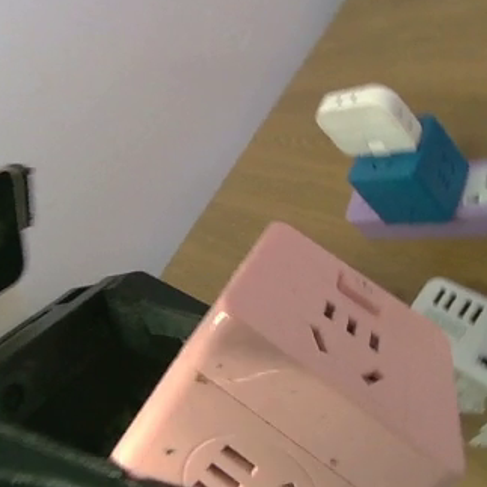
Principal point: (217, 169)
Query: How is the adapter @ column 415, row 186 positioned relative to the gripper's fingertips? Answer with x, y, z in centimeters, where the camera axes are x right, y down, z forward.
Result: (13.8, -2.1, 31.9)
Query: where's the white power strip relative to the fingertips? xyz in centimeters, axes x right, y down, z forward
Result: (16.3, 6.4, 27.7)
